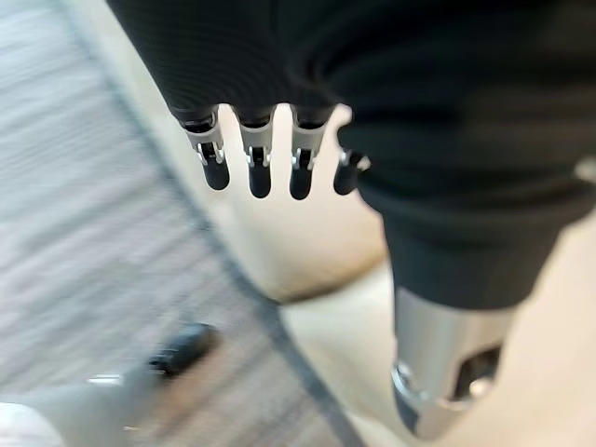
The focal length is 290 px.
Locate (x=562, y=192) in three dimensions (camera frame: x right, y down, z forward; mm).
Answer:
(43, -8, 49)

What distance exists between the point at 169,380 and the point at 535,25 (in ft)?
2.175

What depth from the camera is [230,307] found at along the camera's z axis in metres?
0.618

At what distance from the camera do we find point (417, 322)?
0.226ft

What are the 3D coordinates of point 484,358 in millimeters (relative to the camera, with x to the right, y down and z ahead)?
(43, 29, 71)

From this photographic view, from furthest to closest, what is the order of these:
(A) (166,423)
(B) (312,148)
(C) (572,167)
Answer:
(A) (166,423) → (B) (312,148) → (C) (572,167)

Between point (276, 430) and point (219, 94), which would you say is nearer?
point (219, 94)

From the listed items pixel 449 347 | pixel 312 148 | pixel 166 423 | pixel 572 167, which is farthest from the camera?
pixel 166 423

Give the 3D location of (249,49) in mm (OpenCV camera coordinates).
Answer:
(-13, -44, 68)

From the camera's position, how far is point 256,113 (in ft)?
0.328

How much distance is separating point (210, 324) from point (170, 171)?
34.5 cm

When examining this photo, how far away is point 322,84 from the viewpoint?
6.6 cm

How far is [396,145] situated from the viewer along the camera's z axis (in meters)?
0.054

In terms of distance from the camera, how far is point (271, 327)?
2.080ft

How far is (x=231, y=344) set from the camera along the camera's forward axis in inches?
23.78

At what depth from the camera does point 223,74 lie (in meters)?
0.076

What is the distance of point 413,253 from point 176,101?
85 mm

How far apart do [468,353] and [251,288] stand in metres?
0.599

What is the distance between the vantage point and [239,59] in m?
0.071

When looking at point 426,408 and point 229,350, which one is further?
point 229,350

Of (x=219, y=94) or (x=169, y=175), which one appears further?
(x=169, y=175)

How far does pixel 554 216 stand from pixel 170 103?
107mm

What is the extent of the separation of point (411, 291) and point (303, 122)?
91 mm
